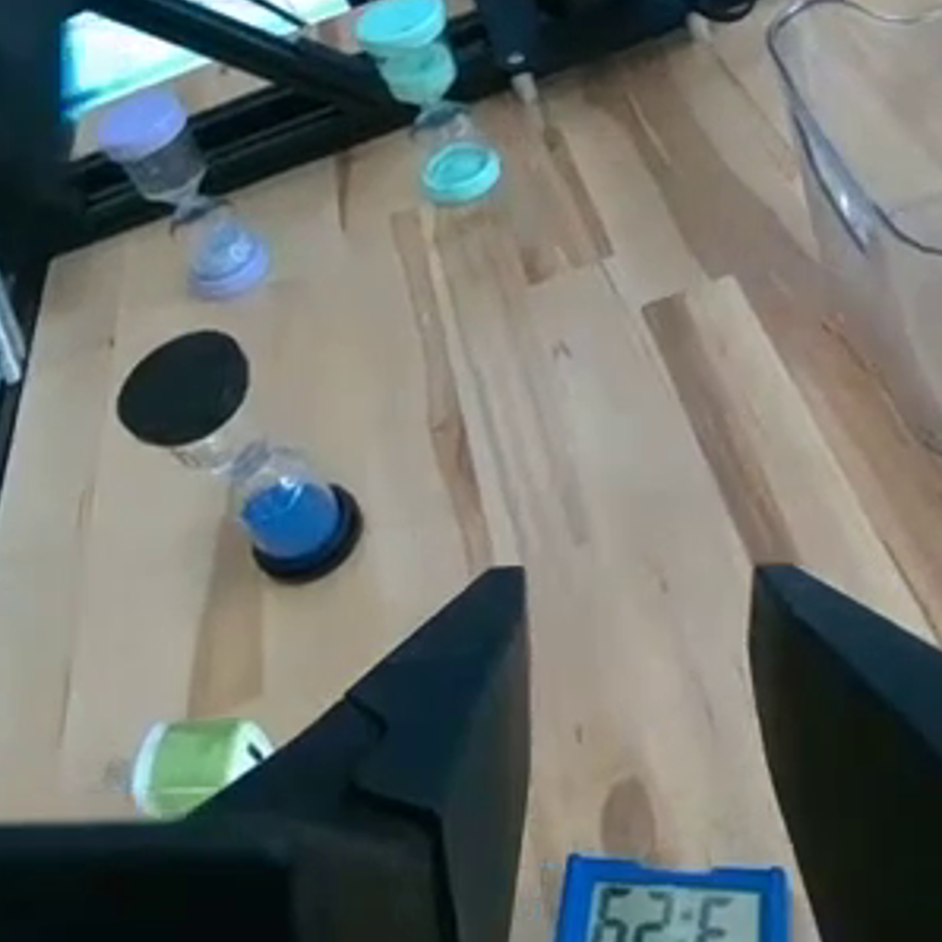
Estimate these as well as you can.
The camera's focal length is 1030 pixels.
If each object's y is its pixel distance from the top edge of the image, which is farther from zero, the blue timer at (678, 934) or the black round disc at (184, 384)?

the blue timer

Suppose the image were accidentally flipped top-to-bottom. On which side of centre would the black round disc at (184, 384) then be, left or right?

left

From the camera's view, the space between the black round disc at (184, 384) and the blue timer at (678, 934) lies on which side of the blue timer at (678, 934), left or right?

left

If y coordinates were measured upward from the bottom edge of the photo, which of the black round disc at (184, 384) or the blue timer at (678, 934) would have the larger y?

the black round disc

